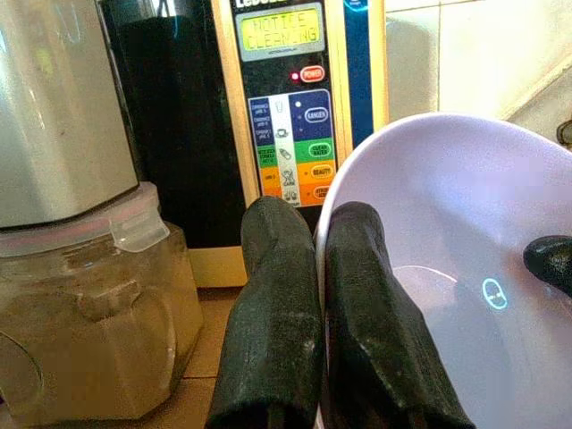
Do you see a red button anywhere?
yes
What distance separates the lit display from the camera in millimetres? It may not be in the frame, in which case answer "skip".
Estimated at 283 mm.
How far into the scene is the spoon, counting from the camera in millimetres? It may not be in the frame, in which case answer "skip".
skip
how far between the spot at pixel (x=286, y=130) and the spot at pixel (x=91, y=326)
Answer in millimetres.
Just about 205 mm.
